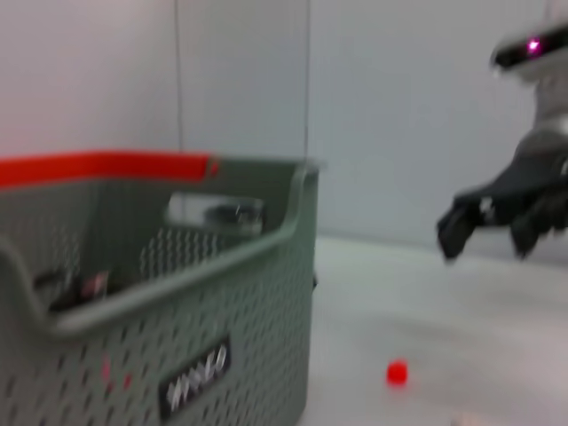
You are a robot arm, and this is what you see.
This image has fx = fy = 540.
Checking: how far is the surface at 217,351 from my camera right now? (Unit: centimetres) 29.5 cm
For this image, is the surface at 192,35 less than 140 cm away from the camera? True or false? true
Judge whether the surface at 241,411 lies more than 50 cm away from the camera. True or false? false
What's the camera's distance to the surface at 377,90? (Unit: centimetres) 94.7 cm
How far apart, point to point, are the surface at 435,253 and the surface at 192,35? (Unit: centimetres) 52.0 cm
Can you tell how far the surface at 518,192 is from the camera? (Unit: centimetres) 39.2 cm
